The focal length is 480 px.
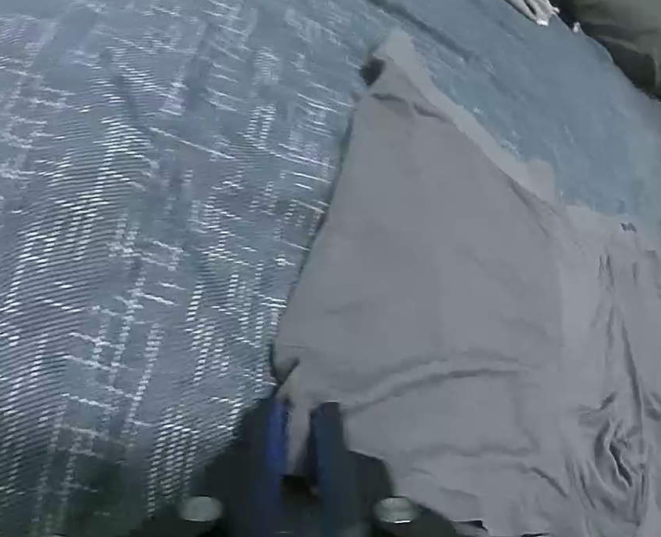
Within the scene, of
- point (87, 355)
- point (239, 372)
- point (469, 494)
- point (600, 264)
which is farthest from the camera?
point (600, 264)

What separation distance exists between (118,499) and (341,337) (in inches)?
3.27

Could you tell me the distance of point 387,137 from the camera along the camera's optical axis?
19.8 cm

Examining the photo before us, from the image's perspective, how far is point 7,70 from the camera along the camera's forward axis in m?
0.12

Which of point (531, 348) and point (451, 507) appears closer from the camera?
point (451, 507)

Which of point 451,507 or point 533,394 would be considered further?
point 533,394

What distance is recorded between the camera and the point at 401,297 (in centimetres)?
17.3

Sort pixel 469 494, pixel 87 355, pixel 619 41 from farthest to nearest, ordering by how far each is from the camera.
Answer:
pixel 619 41
pixel 469 494
pixel 87 355

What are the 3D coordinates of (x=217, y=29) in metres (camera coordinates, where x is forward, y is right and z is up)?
(0.178, -0.045, 0.099)

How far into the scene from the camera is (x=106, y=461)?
0.327 feet

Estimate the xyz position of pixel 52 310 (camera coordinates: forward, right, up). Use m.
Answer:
(0.106, -0.069, -0.010)

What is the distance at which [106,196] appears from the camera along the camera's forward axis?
0.414 feet

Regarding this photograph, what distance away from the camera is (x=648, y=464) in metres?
0.24

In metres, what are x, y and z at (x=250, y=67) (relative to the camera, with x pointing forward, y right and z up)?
(0.180, -0.031, 0.080)

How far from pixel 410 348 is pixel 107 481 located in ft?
0.35

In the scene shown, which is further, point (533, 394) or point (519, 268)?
point (519, 268)

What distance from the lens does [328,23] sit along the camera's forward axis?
0.758 ft

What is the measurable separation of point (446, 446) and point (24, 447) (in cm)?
13.1

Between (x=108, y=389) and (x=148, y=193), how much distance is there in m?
0.06

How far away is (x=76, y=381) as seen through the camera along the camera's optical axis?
103mm

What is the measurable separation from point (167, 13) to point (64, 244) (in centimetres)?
10.8

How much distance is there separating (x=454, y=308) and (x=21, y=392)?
154mm

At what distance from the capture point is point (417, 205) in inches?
7.71
